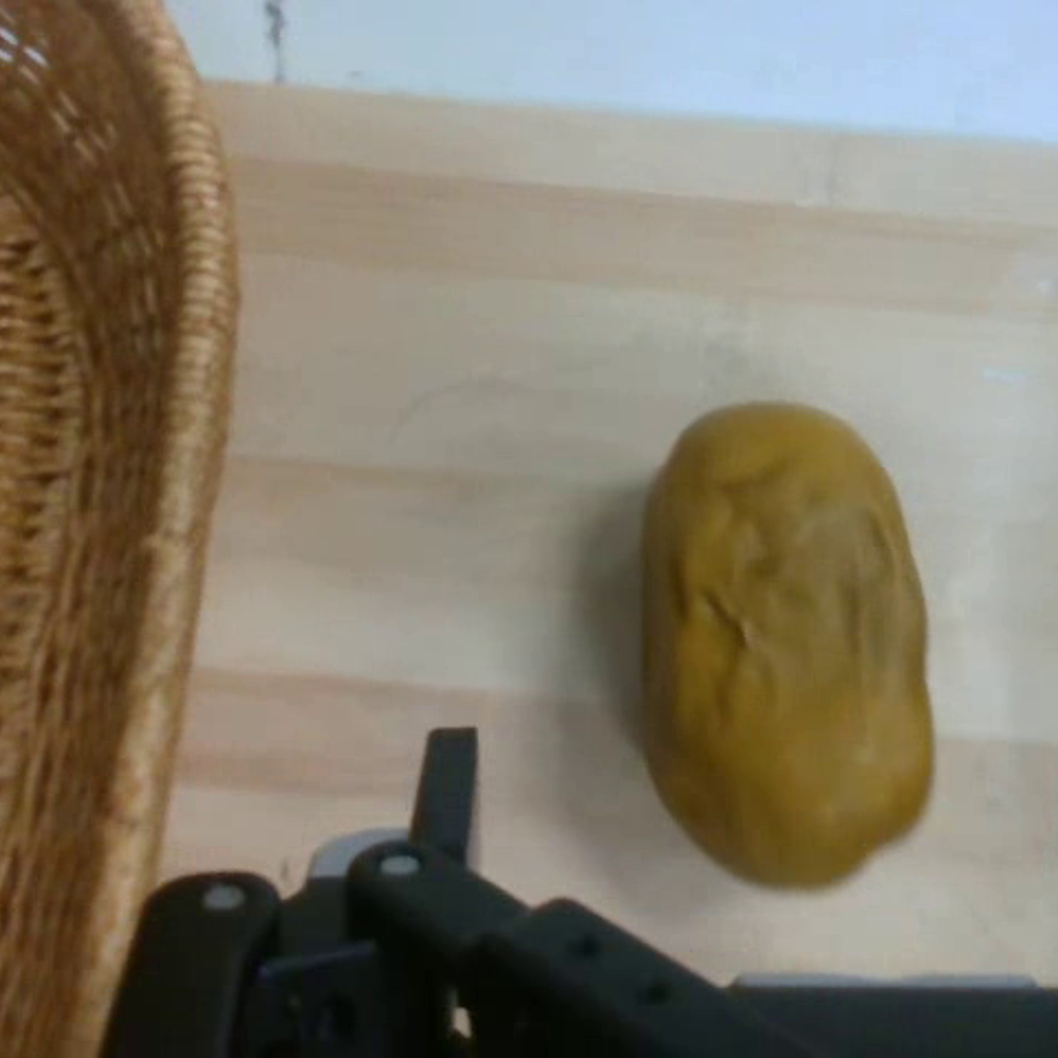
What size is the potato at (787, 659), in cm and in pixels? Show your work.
Physical size ~ 8.9 cm
Opposite edges: (787, 406), (787, 884)
Size in pixels = 884 - 406 = 478 px
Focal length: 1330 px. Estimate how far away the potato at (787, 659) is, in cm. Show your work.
Distance = focal length * physical size / size in pixels = 1330 * 8.9 / 478 = 24.8 cm
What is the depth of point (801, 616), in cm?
23.7
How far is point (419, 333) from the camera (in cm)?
30.9
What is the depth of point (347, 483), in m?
0.299
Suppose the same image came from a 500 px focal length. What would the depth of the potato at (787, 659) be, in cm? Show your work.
Distance = focal length * physical size / size in pixels = 500 * 8.9 / 478 = 9.3 cm
